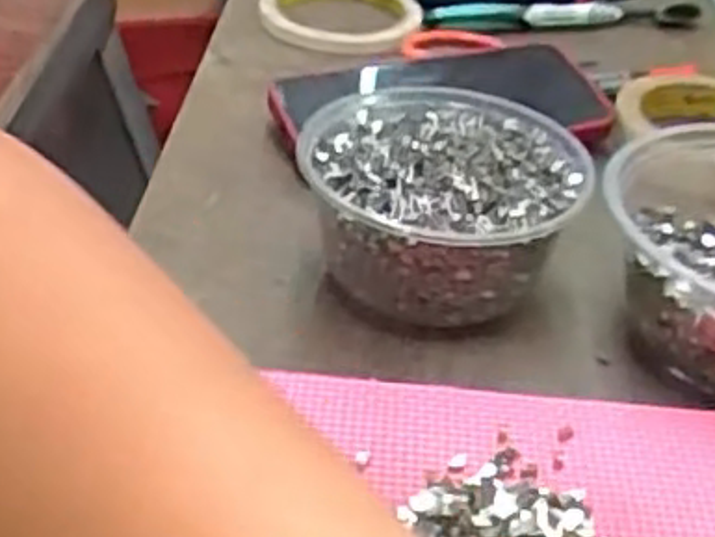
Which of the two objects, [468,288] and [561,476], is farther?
[468,288]

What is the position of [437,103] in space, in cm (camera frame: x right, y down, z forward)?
(3.4, -7.0, 46.4)

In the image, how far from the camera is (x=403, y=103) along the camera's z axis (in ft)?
1.507

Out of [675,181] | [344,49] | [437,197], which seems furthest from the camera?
[344,49]

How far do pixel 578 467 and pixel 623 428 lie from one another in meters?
0.030

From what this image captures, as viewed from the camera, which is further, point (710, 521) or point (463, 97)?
point (463, 97)

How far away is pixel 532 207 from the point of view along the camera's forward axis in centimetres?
39.9

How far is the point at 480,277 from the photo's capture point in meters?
0.399

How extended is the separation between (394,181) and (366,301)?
0.052 meters

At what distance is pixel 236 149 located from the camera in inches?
21.31

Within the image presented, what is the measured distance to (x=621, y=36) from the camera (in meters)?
0.693

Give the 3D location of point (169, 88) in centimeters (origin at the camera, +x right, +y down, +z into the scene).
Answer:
(-22.3, -21.4, 131.5)

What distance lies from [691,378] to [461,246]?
0.107m

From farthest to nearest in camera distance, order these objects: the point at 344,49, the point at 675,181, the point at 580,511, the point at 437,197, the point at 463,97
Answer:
1. the point at 344,49
2. the point at 675,181
3. the point at 463,97
4. the point at 437,197
5. the point at 580,511

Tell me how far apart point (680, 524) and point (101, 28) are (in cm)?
69.7

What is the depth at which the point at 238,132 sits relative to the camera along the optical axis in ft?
1.821

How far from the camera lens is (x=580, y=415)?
374mm

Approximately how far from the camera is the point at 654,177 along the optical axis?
0.513 metres

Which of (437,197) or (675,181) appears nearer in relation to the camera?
(437,197)

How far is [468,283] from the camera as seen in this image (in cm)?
40.2

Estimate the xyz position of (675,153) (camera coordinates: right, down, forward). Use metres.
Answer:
(0.150, -0.054, 0.509)

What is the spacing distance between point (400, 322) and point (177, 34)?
3.034 ft

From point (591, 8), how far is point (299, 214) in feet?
0.960
